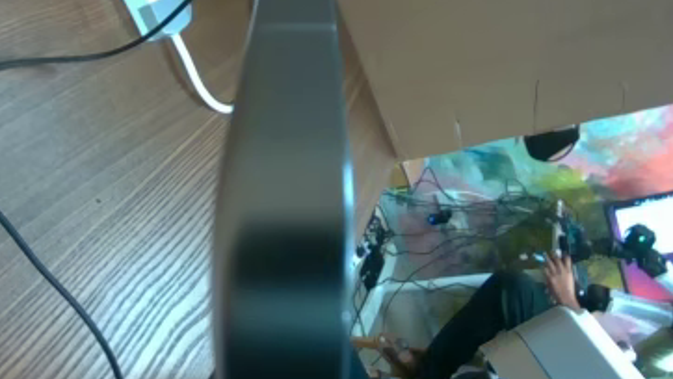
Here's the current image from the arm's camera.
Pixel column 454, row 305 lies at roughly 2.35 m from the camera.
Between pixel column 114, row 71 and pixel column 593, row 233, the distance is 2.21 m.
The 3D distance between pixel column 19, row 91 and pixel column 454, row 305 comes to 2.12 m.
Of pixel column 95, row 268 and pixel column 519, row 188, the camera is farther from pixel column 519, row 188.
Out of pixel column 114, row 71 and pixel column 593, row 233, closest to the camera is pixel column 114, row 71.
